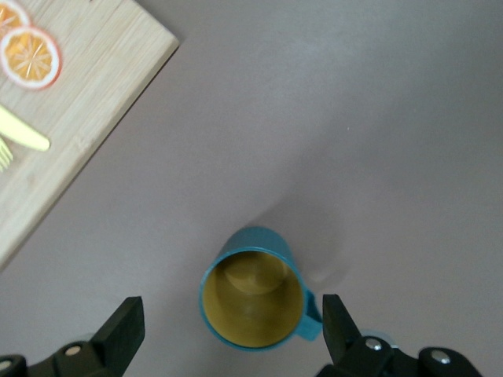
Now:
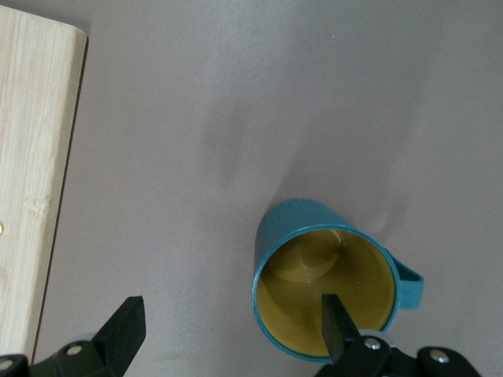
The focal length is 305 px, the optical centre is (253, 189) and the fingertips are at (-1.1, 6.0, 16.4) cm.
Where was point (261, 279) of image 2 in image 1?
[215, 272]
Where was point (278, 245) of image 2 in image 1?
[237, 251]
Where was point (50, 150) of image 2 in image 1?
[113, 109]
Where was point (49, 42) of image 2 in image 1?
[151, 38]
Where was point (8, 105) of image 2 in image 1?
[100, 65]
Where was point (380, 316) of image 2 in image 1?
[282, 334]
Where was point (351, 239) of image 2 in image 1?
[293, 276]
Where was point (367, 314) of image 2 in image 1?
[275, 330]
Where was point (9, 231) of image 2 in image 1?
[53, 150]
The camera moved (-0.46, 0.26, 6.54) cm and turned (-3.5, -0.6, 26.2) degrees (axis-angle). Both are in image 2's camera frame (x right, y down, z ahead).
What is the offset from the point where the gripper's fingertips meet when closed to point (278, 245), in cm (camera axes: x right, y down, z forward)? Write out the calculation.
Same point in image 1: (237, 251)
Lens distortion: small
With the camera's turn undone = (237, 251) rotated by (3.5, 0.6, -26.2) degrees = (265, 232)
Shift in x = 265 − 278 = -13 px
Pixels from centre = 265 − 253 = 12 px
Depth = (focal length × move right − pixels from centre × move ahead) / shift = (305 × (-0.46) − 12 × 6.54) / (-13) = (-140.3 − 78.48) / (-13) = -218.78 / (-13) = 16.8 cm
Right of the camera = (x − centre x) × depth / focal length = (278 − 253) × 16.8 / 305 = 1.4 cm
Down from the camera = (y − centre y) × depth / focal length = (245 − 189) × 16.8 / 305 = 3.1 cm
From the fingertips = (right, down, depth) − fingertips = (1.4, 3.1, 16.8) − (-1.1, 6.0, 16.4) = (2.5, -2.9, 0.4) cm
Between the fingers? no
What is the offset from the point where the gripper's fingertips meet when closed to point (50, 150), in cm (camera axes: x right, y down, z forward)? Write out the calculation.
Same point in image 1: (113, 109)
Lens distortion: small
With the camera's turn undone = (113, 109) rotated by (3.5, 0.6, -26.2) degrees = (90, 160)
Shift in x = 90 − 50 = 40 px
Pixels from centre = 90 − 253 = -163 px
Depth = (focal length × move right − pixels from centre × move ahead) / shift = (305 × (-0.46) − (-163) × 6.54) / 40 = (-140.3 − (-1066.02)) / 40 = 925.72 / 40 = 23.1 cm
Right of the camera ≈ -15.5 cm
Down from the camera ≈ -3.0 cm
From the fingertips = (right, down, depth) − fingertips = (-15.5, -3.0, 23.1) − (-1.1, 6.0, 16.4) = (-14.4, -9.0, 6.7) cm
Between the fingers? no
